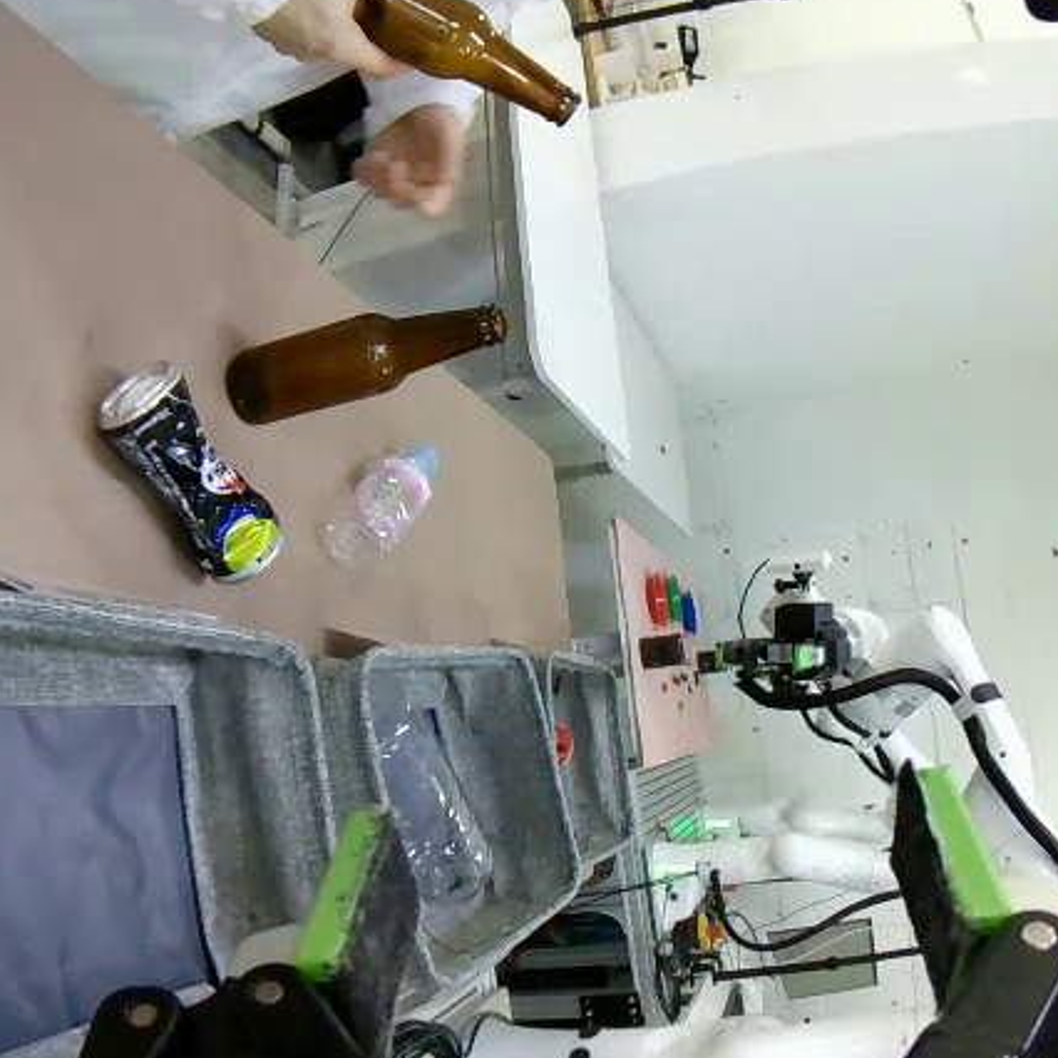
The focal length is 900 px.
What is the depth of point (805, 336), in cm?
306.2
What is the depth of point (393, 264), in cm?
200.4
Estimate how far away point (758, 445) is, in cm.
374.5
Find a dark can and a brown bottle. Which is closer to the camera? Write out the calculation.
Dark can: at (229, 522), depth ≈ 48.3 cm
Brown bottle: at (356, 358), depth ≈ 53.5 cm
Compare the depths: 48.3 < 53.5
Closer: dark can
